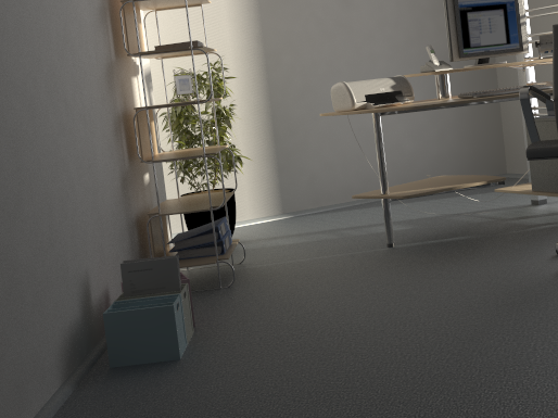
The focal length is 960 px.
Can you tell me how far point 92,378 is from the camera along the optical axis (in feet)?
10.9

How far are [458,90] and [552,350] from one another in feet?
14.7

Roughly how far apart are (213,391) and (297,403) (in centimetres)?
33

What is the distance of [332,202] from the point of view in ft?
22.4

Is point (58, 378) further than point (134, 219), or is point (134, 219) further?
point (134, 219)

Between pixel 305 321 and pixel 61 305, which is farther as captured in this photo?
pixel 305 321

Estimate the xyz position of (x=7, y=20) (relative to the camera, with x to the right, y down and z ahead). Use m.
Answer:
(-0.84, -0.58, 2.99)

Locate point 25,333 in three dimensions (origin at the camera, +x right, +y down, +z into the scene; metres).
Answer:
(-0.73, 0.36, 2.89)

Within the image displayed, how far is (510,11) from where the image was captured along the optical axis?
5393 mm

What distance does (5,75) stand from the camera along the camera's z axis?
2.93 meters

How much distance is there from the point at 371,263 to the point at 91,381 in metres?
1.79

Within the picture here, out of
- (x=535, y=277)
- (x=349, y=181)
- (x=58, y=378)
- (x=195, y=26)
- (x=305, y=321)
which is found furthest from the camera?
(x=349, y=181)

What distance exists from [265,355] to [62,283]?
724 mm

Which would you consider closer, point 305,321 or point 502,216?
point 305,321

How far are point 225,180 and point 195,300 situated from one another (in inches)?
87.1

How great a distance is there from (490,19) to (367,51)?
64.1 inches

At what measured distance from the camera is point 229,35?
6438 millimetres

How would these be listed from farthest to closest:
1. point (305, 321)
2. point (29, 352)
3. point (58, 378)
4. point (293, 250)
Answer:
point (293, 250) > point (305, 321) > point (58, 378) > point (29, 352)

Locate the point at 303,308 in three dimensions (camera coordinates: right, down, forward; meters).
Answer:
(0.10, 0.40, 3.93)

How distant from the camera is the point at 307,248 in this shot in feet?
17.6

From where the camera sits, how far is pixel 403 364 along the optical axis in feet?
9.93

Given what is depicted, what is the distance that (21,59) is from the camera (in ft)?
10.1

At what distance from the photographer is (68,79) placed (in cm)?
365
